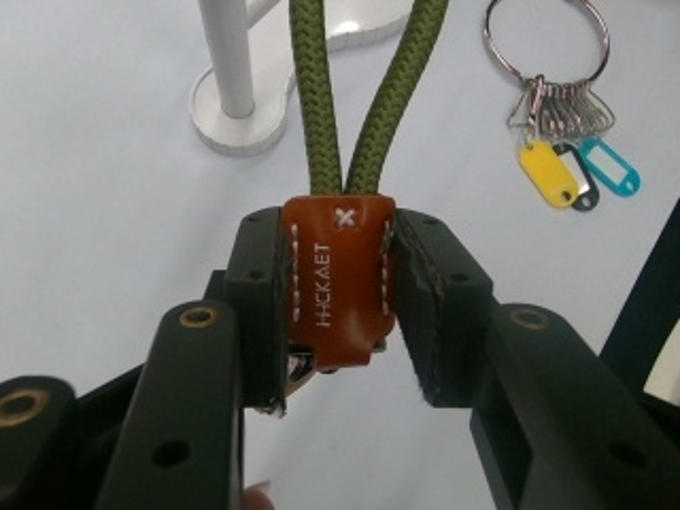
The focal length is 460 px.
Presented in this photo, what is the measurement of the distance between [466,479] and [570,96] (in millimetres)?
253

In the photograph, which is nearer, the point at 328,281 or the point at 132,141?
the point at 328,281

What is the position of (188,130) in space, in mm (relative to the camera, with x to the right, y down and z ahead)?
(-95, -77, 281)

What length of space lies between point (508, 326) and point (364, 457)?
215 mm

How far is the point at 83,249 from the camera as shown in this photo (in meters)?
0.259

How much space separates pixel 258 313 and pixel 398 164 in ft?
0.773

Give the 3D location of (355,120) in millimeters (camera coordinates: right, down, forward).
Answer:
(10, -87, 299)

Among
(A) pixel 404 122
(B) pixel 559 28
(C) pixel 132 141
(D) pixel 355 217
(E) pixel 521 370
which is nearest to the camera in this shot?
(E) pixel 521 370

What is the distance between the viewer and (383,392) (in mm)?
271

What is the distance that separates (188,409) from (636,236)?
1.105ft

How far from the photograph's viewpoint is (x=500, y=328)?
7.5cm

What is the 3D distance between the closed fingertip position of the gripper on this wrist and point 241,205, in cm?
18.1

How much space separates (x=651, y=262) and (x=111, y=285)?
0.403 meters

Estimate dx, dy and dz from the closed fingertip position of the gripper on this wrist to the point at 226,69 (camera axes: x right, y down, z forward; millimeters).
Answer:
(-54, -88, 118)

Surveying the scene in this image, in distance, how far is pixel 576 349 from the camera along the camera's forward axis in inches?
2.77

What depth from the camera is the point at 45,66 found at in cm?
27.4

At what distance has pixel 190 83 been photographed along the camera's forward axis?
0.938ft

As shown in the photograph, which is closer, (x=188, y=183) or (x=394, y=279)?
(x=394, y=279)

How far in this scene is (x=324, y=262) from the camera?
96 mm

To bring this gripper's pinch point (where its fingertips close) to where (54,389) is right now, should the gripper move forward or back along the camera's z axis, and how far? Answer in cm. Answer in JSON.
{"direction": "back", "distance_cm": 4.8}

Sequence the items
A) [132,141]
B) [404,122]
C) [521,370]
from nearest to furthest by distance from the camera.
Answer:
[521,370] < [132,141] < [404,122]

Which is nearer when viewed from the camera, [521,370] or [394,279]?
[521,370]

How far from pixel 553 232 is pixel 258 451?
227mm

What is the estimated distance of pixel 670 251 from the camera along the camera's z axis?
1.281 feet

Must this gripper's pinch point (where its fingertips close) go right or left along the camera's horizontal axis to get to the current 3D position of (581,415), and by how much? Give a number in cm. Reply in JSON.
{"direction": "right", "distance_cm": 3.2}

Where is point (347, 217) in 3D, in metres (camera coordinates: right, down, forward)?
(0.001, -0.008, 0.095)

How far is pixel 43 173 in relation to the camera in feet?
0.862
